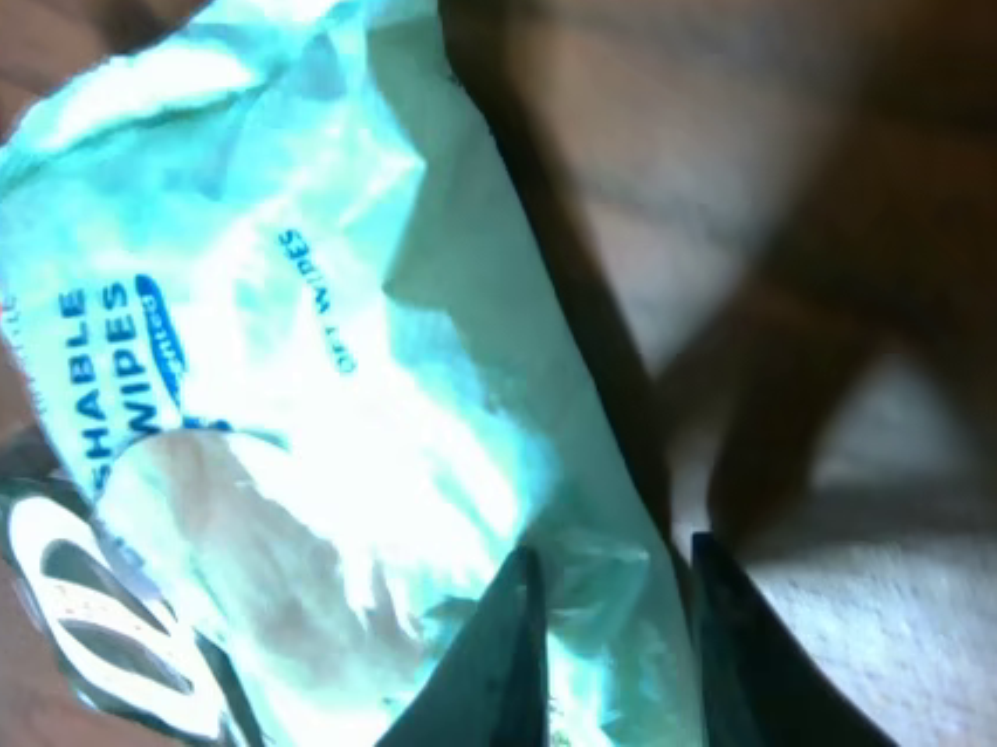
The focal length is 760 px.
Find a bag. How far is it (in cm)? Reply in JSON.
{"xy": [244, 242], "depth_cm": 7.4}
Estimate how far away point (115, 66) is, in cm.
7.9
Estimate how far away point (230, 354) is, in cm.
7.9
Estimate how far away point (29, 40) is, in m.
0.114
